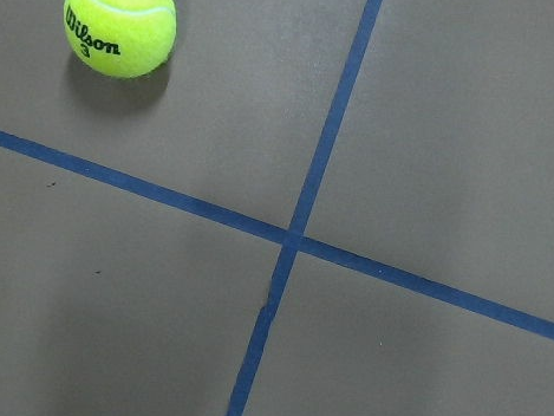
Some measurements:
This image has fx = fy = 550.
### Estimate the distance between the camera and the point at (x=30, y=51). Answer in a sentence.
The distance from the camera to the point at (x=30, y=51) is 35.9 cm.

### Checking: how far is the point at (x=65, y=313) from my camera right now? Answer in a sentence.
From the viewpoint of this photo, the point at (x=65, y=313) is 33.6 cm away.

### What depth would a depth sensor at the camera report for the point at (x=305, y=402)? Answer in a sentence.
The distance between the lens and the point at (x=305, y=402) is 33.8 cm.

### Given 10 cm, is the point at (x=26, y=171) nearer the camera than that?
No.

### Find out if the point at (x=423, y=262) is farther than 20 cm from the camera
Yes.

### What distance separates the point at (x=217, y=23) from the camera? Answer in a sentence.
The z-distance from the camera to the point at (x=217, y=23) is 37.0 cm.

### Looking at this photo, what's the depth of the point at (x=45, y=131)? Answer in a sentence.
In this image, the depth of the point at (x=45, y=131) is roughly 35.2 cm.

